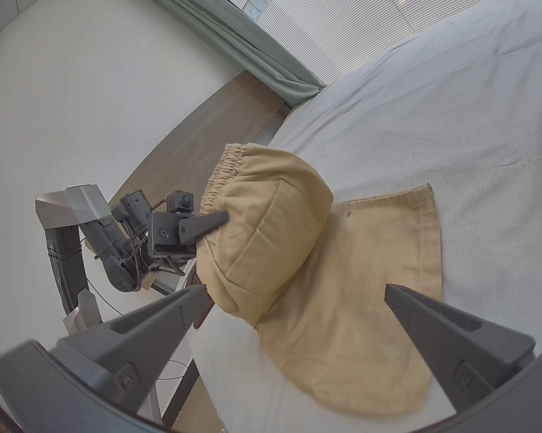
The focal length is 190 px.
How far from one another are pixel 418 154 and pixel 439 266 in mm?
180

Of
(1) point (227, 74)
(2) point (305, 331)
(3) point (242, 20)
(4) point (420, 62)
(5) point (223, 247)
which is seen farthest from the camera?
(1) point (227, 74)

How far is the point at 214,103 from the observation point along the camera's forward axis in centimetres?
106.4

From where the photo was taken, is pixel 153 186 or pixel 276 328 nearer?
pixel 276 328

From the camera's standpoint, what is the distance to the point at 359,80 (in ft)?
2.10

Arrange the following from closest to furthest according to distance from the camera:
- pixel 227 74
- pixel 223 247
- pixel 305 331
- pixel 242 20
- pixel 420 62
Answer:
pixel 223 247 → pixel 305 331 → pixel 420 62 → pixel 242 20 → pixel 227 74

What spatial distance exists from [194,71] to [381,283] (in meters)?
1.48

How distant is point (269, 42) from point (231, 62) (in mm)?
350

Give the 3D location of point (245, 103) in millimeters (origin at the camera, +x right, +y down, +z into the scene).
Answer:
(-190, -743, 1155)

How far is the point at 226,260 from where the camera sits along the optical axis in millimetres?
189

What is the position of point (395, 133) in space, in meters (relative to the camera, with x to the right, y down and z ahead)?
(0.238, -0.156, 0.299)

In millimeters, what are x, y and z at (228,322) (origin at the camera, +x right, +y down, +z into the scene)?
(-93, 227, 390)

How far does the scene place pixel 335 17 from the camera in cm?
72.3

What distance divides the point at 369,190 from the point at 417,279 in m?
0.17

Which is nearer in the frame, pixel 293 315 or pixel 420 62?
pixel 293 315

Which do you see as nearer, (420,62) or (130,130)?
(420,62)

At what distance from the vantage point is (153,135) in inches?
36.56

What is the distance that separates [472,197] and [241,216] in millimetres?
254

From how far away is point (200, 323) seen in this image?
48.7 cm

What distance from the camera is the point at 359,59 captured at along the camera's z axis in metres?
0.88

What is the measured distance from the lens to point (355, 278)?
227 mm

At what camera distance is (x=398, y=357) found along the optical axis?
136mm

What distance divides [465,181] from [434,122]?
149 millimetres
